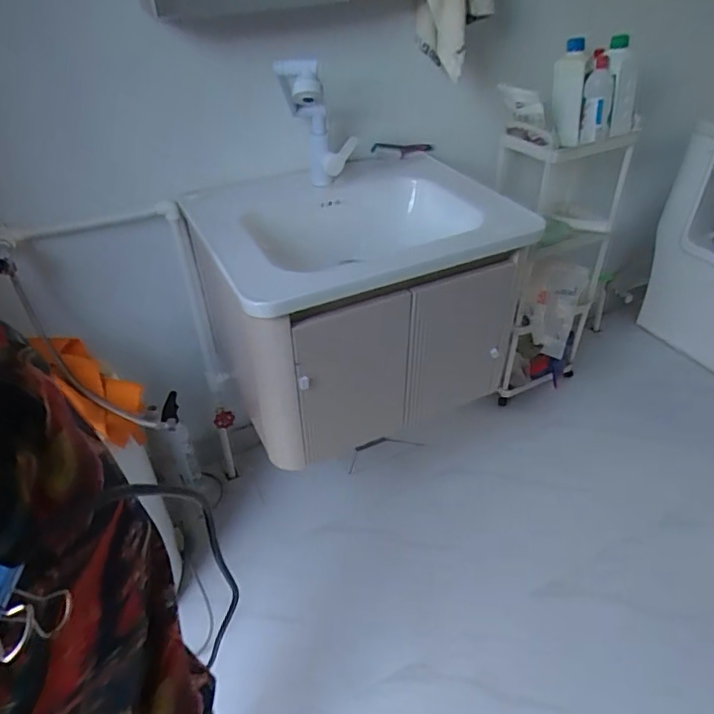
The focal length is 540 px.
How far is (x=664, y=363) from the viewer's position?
174.6 cm

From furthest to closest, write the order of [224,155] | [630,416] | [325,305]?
[630,416] > [224,155] > [325,305]

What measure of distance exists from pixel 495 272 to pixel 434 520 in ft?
2.366

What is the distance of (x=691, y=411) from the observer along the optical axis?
1638 millimetres

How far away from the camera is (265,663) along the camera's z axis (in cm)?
114.9

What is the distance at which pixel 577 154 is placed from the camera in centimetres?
126.8

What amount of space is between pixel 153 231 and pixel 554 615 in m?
1.240

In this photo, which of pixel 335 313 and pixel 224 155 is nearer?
pixel 335 313

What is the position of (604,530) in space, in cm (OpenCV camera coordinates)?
(64.7, 45.3, 140.2)

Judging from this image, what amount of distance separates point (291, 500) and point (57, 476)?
1377 millimetres

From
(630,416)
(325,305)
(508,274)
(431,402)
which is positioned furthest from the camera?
(630,416)

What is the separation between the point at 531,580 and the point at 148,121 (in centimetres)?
132.8

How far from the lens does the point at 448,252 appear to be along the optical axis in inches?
36.42

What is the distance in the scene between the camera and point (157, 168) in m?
1.142

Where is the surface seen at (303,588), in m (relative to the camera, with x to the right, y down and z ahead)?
(-0.128, 0.558, 1.290)

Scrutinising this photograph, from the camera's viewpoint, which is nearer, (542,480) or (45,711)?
(45,711)

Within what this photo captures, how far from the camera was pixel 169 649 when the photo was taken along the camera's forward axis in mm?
286

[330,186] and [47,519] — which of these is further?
[330,186]

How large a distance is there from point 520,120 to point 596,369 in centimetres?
90.1

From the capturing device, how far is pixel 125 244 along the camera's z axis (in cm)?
120.6

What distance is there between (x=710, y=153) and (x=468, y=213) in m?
0.837

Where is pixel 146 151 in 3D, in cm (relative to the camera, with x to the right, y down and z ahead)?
(-43.8, -42.9, 111.7)

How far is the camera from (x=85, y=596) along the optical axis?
21.0cm
